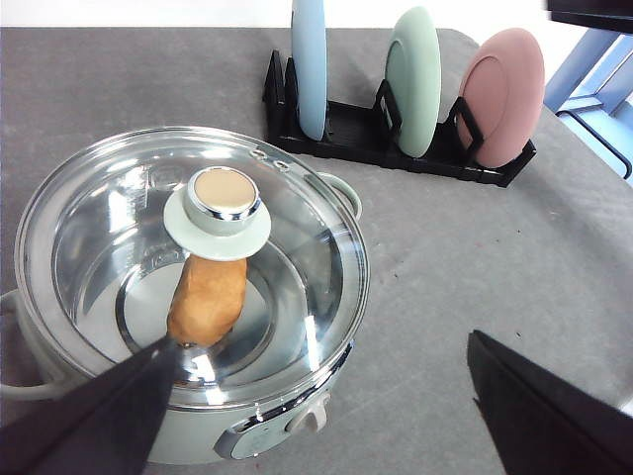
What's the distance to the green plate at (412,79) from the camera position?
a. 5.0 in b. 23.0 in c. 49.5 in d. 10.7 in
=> b
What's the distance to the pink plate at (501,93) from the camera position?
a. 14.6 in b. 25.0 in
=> b
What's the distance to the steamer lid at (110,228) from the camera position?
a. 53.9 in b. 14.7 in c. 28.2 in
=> b
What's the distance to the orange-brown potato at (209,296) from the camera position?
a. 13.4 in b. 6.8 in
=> a
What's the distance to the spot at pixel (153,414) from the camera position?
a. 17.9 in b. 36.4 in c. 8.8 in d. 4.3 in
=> d
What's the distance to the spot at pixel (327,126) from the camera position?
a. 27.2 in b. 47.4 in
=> a
